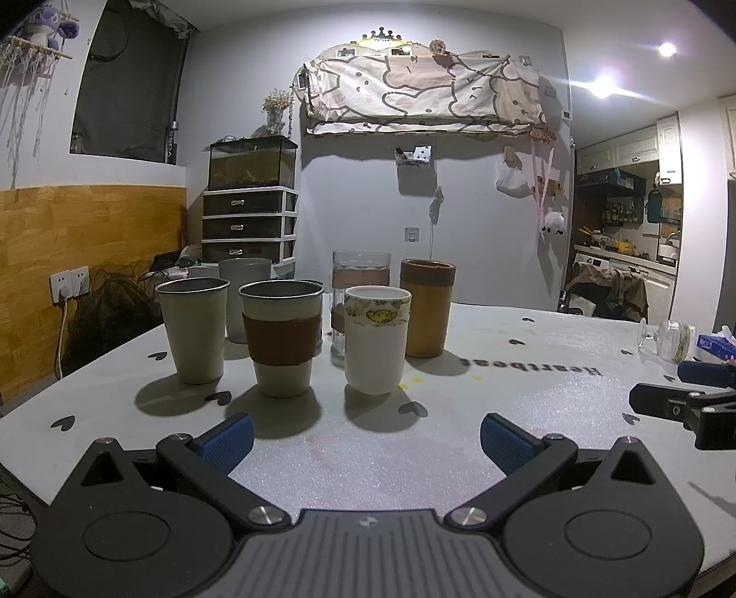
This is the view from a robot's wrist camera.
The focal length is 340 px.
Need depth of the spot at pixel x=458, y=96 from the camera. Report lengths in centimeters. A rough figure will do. 107 centimeters
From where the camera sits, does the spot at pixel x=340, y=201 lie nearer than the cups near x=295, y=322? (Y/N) N
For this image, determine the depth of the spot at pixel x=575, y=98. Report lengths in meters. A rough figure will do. 1.65 meters
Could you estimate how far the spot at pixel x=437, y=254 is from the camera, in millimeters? 1329 millimeters
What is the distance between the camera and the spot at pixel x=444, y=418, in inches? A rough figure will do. 12 inches
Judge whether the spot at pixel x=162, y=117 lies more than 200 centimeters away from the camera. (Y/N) N
